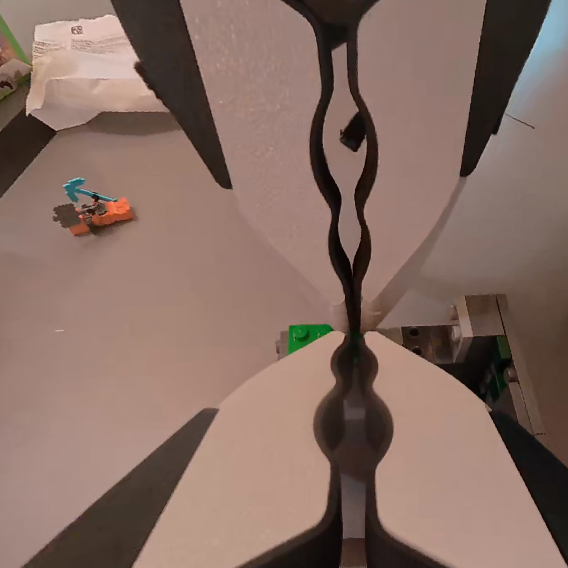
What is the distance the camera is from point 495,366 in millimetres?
131

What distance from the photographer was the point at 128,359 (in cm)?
29.6

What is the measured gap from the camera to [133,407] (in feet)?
0.896

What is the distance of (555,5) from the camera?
1.807ft

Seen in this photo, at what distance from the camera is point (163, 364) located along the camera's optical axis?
290 millimetres

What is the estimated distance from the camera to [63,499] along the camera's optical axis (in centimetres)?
24.2

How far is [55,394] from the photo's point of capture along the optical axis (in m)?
0.286

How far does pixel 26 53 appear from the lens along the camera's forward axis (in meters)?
0.561

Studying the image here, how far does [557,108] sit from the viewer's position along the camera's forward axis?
42.2 centimetres

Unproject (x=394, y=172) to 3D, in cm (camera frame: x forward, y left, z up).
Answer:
(11.5, -2.8, 2.6)
